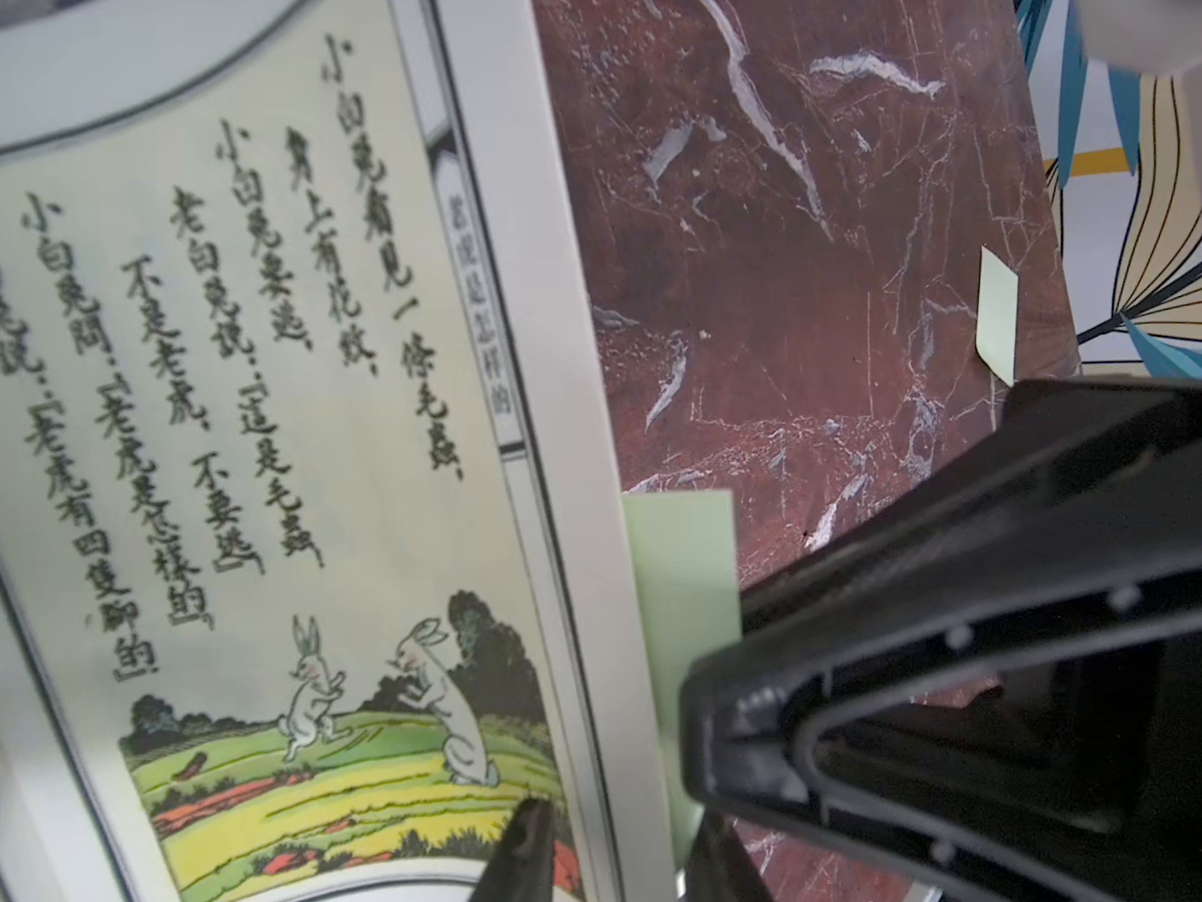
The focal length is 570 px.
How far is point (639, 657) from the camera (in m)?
0.075
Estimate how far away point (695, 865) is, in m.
0.080
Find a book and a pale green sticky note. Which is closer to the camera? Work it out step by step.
Book: at (223, 607), depth ≈ 10.7 cm
Pale green sticky note: at (998, 281), depth ≈ 37.4 cm
Depths: 10.7 < 37.4
Closer: book
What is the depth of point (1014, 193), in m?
0.391
